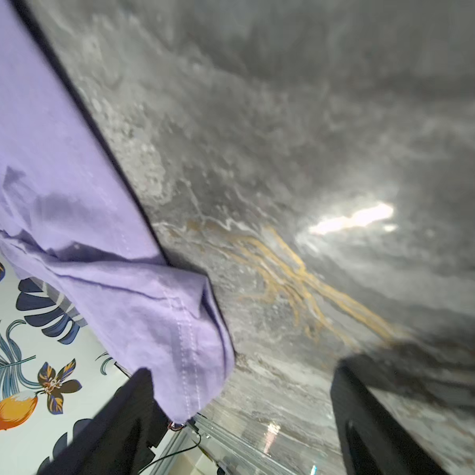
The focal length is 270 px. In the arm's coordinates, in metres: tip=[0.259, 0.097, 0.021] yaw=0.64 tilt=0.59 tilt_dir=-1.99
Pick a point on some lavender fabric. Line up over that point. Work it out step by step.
Lavender fabric: pixel (16, 134)
Where the gripper would land: (272, 336)
Offset right in the picture ≈ -0.122 m
Offset up in the picture ≈ 0.054 m
Picture right, in the arm's axes = (cos(yaw), sin(yaw)) = (cos(0.64), sin(0.64)) = (0.802, 0.597)
Picture up, in the arm's axes = (-sin(yaw), cos(yaw)) = (-0.597, 0.802)
Move = offset right × picture right + offset up × picture up = -0.122 × (0.802, 0.597) + 0.054 × (-0.597, 0.802) = (-0.130, -0.030) m
Goal = tip + move = (0.259, 0.097) + (-0.130, -0.030) = (0.129, 0.067) m
Distance to move = √((-0.130)² + (-0.030)²) = 0.133 m
Lined up before the move (within 0.02 m)? 0.133 ≥ 0.02, so no
